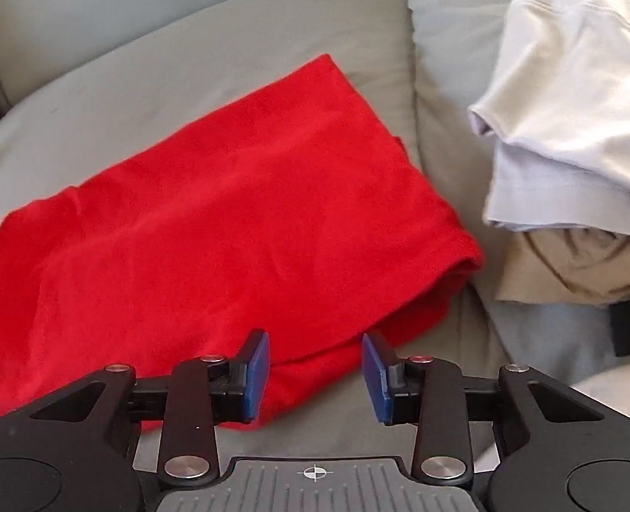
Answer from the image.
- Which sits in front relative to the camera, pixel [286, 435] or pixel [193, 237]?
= pixel [286, 435]
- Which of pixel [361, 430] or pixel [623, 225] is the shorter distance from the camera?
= pixel [623, 225]
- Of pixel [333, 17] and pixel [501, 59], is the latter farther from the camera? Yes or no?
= No.
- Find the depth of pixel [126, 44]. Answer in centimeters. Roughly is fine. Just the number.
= 60
